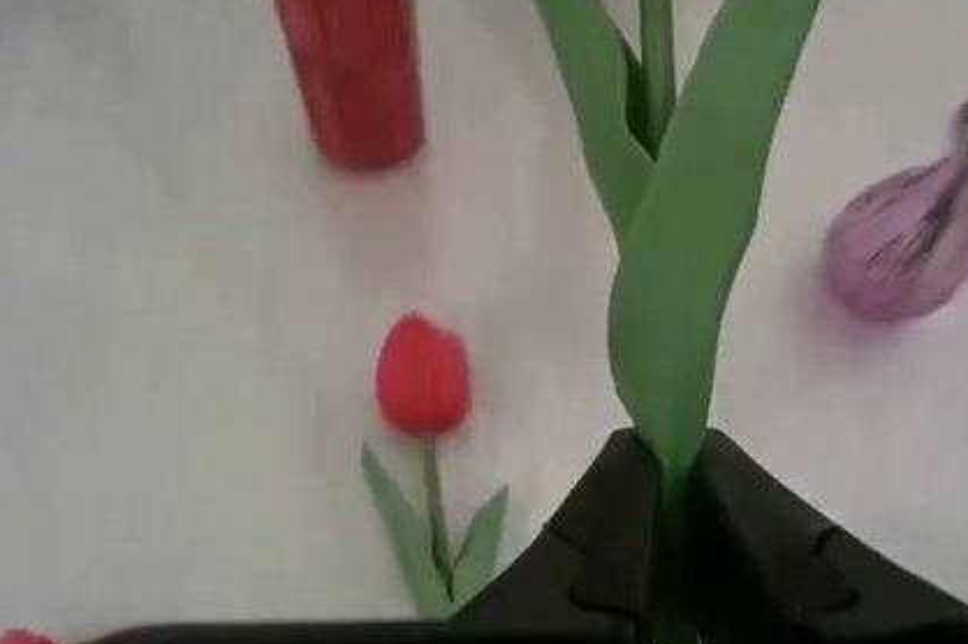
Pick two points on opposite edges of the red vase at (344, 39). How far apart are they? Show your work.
Actual span ≈ 4.8 cm
Edges: (290, 46), (416, 32)
Apparent span = sqrt((416 - 290)^2 + (46 - 32)^2) = 127 px
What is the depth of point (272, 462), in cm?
28.5
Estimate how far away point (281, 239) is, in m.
0.324
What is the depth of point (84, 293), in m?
0.302
